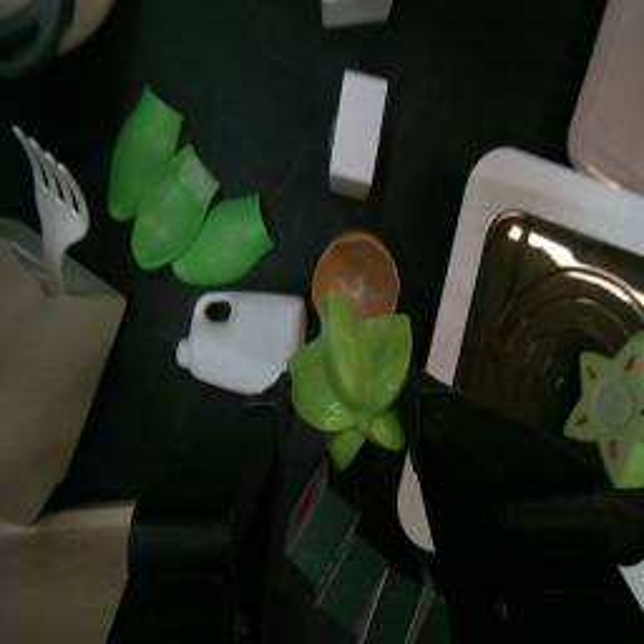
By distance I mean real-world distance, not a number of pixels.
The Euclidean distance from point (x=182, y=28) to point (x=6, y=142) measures 115 mm.
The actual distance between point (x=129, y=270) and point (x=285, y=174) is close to 102 mm.
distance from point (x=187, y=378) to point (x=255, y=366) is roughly 51 mm
